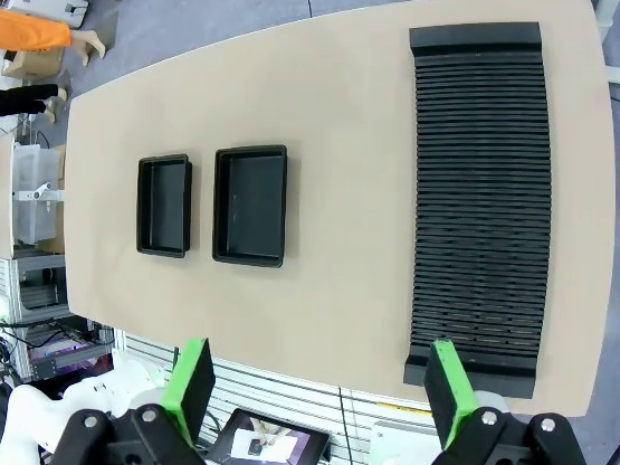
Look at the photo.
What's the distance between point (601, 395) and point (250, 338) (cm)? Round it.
It comes to 130 centimeters.

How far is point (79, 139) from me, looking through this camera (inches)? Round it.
Point (79, 139) sits about 36 inches away.

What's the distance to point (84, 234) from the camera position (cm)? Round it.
About 91 centimeters from the camera.

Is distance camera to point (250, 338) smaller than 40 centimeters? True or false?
False

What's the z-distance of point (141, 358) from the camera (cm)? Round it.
I'd say 103 centimeters.

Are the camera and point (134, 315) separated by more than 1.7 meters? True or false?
False

